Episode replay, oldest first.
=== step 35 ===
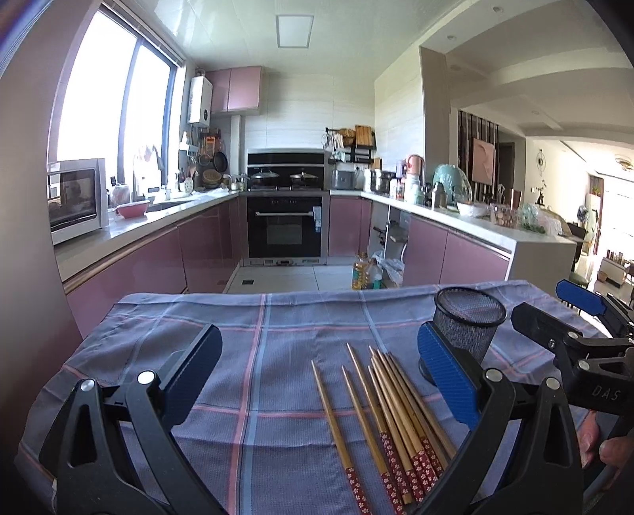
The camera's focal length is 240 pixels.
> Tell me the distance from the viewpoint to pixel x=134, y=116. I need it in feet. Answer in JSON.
{"answer_ft": 4.0}
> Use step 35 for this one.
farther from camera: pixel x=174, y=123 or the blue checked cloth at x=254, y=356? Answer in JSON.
{"answer": "pixel x=174, y=123"}
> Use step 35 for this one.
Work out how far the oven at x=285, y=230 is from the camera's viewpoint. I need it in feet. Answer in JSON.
{"answer_ft": 7.9}
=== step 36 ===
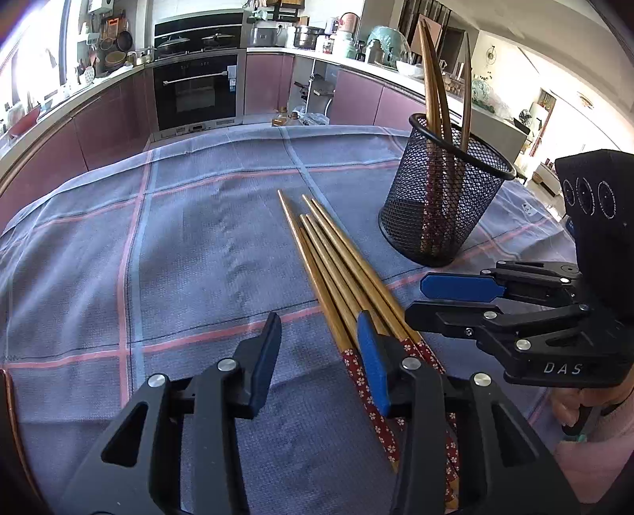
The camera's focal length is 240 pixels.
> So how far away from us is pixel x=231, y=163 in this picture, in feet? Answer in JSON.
{"answer_ft": 0.7}
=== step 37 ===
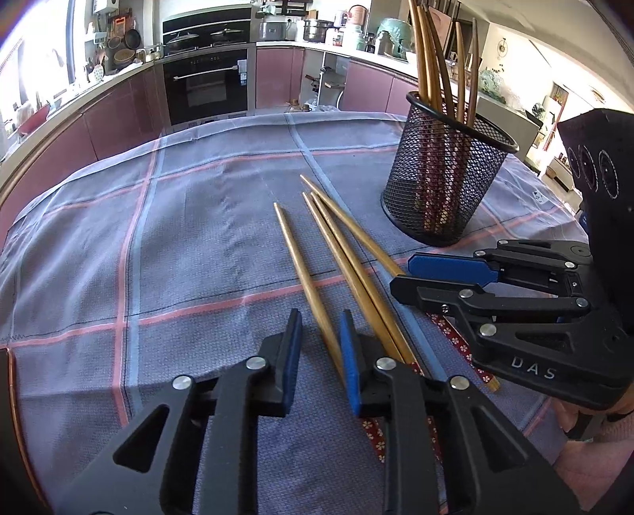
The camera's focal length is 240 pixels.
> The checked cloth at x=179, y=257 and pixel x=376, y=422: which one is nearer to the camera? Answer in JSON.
{"answer": "pixel x=376, y=422"}
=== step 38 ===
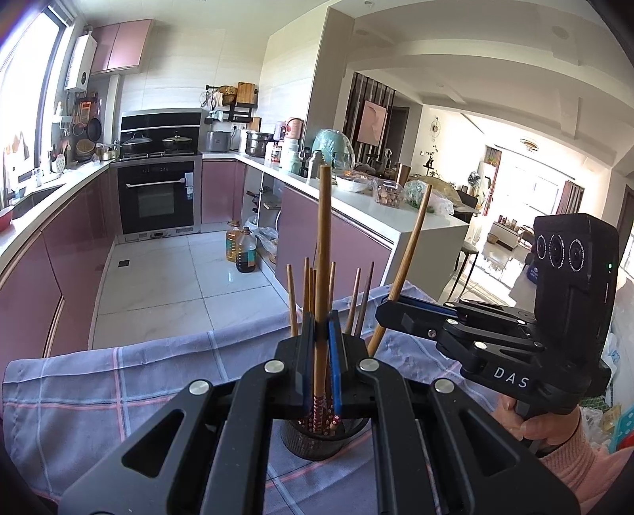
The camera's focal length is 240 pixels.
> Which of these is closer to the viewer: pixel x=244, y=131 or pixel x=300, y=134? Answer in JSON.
{"answer": "pixel x=300, y=134"}
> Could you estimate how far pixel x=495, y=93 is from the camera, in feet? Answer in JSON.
{"answer_ft": 6.9}
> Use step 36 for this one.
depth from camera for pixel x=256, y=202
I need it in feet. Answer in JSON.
{"answer_ft": 0.6}
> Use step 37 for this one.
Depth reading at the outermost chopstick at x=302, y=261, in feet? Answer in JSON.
{"answer_ft": 0.5}
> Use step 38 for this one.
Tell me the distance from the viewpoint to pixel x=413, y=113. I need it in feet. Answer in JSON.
{"answer_ft": 12.6}
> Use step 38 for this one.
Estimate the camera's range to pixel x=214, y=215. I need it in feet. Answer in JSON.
{"answer_ft": 7.3}
